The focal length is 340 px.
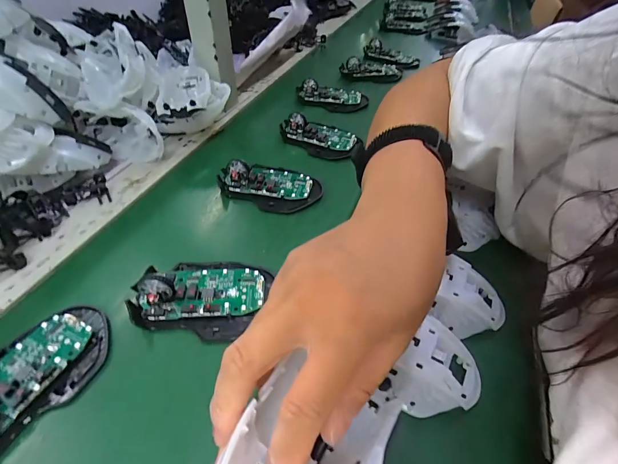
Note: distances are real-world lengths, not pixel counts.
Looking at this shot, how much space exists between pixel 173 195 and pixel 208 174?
52mm

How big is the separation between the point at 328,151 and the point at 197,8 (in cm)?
23.5

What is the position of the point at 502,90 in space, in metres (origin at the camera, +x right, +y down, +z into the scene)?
(0.145, -0.106, 0.253)

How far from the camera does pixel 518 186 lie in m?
0.275

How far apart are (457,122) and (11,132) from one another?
391mm

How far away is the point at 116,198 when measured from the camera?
36.7cm

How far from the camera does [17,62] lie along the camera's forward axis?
13.73 inches

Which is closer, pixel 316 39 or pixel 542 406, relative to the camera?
pixel 542 406

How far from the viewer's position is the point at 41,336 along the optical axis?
0.811 feet

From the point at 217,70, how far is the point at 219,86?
0.026 m

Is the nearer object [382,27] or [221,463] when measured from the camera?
[221,463]

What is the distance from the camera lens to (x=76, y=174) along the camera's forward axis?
36.8 centimetres

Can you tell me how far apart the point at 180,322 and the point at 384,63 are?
0.626 m

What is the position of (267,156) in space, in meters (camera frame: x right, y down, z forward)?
(-0.058, -0.105, 0.470)

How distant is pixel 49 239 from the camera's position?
12.72 inches

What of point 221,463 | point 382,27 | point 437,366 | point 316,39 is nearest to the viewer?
point 221,463

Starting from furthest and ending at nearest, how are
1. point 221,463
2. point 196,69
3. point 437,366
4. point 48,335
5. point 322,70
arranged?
point 322,70 → point 196,69 → point 48,335 → point 437,366 → point 221,463

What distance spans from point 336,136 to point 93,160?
0.963 feet

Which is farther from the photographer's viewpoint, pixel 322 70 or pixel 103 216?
pixel 322 70

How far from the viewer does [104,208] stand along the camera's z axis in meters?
0.357

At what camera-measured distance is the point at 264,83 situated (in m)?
0.598

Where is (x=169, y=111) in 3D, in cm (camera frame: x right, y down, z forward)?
(-16.0, -13.9, 38.8)

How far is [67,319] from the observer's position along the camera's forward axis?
0.845 feet
